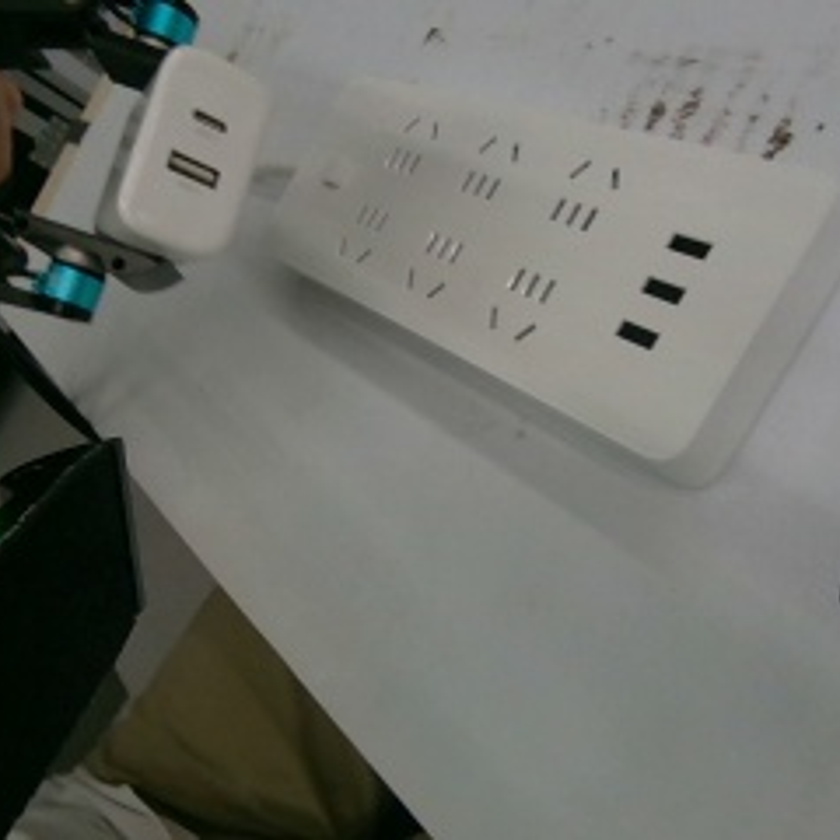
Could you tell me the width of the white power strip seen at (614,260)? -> 8.4 cm
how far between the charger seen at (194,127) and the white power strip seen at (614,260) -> 12.0 cm
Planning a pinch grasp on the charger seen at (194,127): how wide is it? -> 3.0 cm
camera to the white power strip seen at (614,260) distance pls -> 22.1 cm
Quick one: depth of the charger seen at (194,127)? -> 17.7 cm
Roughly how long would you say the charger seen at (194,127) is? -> 4.7 cm
